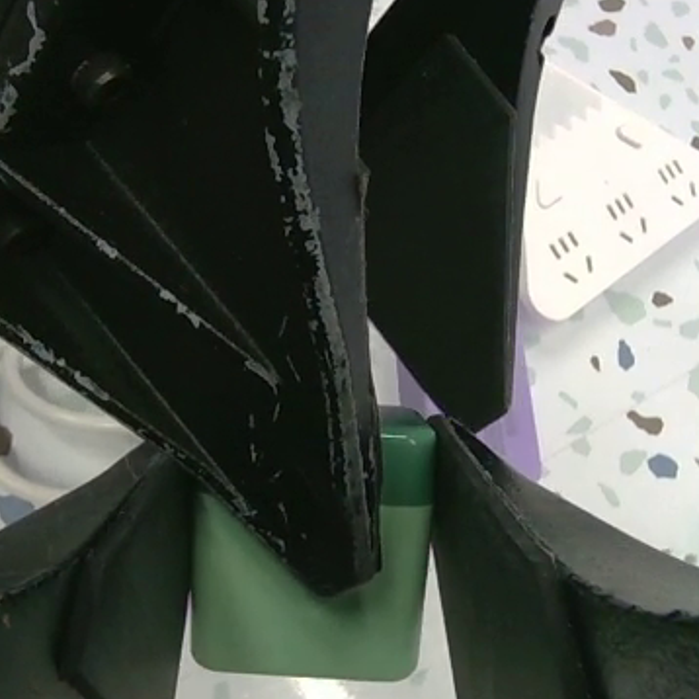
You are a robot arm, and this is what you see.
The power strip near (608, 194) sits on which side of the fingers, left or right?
right
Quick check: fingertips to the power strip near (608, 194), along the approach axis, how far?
approximately 211 mm
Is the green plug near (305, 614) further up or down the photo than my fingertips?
down
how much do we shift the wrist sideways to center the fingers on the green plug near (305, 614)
left 1 mm
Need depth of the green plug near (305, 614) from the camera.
approximately 127 mm
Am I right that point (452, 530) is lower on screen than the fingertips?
yes
